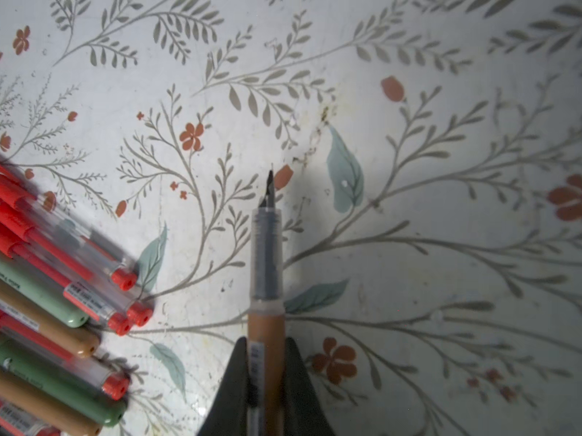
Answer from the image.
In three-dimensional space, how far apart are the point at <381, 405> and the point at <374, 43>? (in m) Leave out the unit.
0.12
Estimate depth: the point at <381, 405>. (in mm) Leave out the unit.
90
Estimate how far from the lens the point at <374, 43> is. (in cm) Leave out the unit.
9
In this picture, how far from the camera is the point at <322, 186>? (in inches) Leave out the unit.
4
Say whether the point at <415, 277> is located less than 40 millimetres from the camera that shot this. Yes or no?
No
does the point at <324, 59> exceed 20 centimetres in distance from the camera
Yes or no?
No
